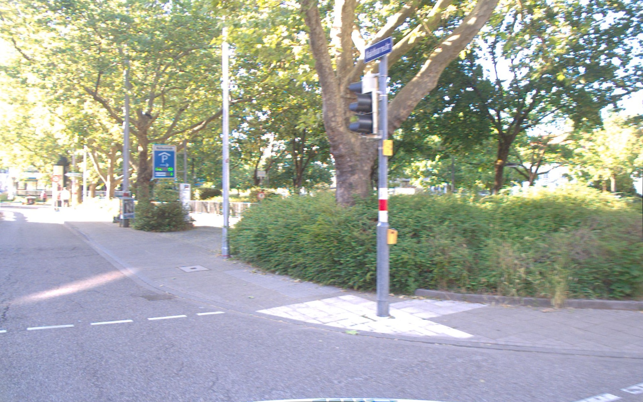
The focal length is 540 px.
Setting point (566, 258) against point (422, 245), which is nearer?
point (566, 258)

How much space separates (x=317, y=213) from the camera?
10019 millimetres

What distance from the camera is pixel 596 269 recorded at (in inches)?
306

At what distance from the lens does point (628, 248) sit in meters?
7.72

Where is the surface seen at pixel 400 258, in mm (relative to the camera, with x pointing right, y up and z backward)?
(1170, -918, -8571)

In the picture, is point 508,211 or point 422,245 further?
point 508,211

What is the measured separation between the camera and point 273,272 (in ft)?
36.3

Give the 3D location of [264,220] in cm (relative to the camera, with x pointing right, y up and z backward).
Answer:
(-131, -45, -1142)

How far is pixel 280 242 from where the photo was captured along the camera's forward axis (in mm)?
10850

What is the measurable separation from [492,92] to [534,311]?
601 inches

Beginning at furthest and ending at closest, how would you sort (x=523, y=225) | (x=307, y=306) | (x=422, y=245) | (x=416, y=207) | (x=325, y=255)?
(x=523, y=225), (x=416, y=207), (x=325, y=255), (x=422, y=245), (x=307, y=306)

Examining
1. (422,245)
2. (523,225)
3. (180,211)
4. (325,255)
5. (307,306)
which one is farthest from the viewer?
(180,211)

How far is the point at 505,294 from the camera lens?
7.91 metres

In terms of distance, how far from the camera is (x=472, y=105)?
20.4 metres

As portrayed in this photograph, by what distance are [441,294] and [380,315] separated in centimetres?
136

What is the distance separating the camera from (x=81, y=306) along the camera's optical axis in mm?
8107

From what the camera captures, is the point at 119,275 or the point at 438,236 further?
the point at 119,275

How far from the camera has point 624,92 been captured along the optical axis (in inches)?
642

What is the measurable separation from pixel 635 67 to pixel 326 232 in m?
13.2

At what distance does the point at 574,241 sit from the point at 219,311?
18.2ft

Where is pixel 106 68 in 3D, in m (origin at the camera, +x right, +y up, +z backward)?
(-8.27, 4.62, -20.33)

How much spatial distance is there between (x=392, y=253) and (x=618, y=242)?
3400mm

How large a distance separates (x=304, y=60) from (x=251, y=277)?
4147mm
